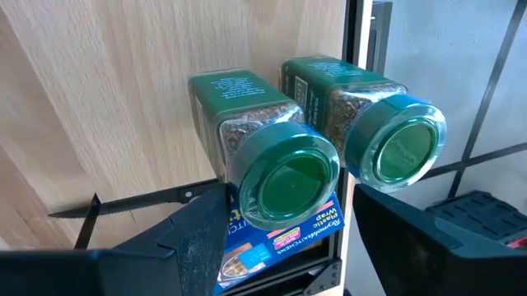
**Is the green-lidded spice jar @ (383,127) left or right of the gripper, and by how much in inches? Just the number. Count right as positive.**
1.3

